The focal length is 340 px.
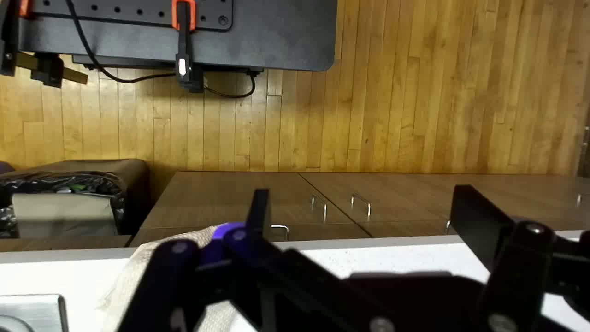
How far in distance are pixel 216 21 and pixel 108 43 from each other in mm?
130

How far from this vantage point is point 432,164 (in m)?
1.452

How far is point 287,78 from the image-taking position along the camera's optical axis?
4.127ft

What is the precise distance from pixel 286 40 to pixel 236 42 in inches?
2.62

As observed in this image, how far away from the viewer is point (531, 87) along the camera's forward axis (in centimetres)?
151.4

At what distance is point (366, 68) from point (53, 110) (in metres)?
1.115

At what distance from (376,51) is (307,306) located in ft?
4.469

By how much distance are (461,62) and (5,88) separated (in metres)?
1.672

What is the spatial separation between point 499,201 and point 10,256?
1.129 meters

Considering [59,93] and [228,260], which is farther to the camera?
[59,93]

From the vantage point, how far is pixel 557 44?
4.941 feet

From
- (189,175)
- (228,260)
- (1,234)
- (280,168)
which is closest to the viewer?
(228,260)

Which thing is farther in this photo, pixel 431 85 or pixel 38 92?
pixel 431 85

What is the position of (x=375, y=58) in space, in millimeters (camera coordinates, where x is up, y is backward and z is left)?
(422, -1321, -305)

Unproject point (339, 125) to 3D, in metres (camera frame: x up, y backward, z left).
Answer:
(0.164, -1.328, -0.165)

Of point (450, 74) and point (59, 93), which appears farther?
point (450, 74)

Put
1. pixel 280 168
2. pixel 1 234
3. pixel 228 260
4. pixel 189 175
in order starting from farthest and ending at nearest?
pixel 280 168 > pixel 189 175 > pixel 1 234 > pixel 228 260

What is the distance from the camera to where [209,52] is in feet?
1.417

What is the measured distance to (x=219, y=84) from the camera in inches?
47.12

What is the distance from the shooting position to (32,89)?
110.8 centimetres

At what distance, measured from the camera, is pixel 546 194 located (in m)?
1.131

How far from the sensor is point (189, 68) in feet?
1.329

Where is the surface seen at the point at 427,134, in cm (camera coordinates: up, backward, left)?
(13.5, -142.5, -54.6)
